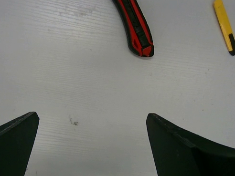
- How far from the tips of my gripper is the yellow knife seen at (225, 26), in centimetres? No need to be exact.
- about 31 cm
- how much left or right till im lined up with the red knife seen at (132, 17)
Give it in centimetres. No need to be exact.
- right 6 cm
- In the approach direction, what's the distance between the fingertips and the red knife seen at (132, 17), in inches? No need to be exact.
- about 8 in
